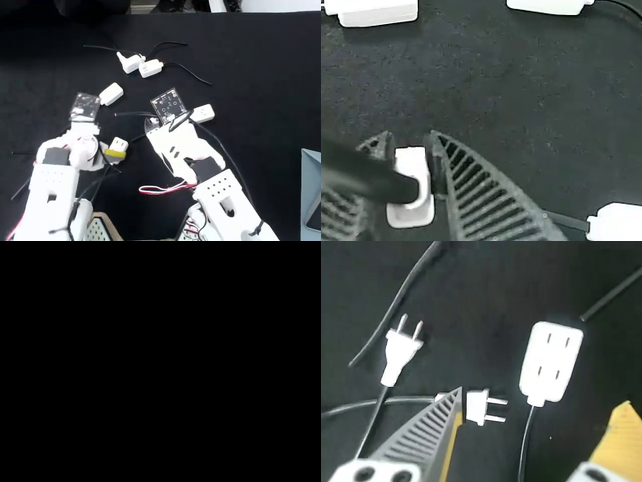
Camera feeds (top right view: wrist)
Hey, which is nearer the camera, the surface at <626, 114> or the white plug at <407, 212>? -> The white plug at <407, 212>
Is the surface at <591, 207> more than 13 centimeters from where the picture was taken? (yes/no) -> Yes
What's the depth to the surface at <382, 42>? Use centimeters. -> 24.0 centimeters
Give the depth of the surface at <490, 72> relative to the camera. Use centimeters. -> 24.5 centimeters
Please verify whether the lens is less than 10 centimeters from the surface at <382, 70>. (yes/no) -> No
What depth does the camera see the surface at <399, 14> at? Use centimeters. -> 24.0 centimeters
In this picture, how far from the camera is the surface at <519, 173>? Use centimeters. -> 22.4 centimeters
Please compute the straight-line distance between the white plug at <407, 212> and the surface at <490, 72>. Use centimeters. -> 14.4 centimeters
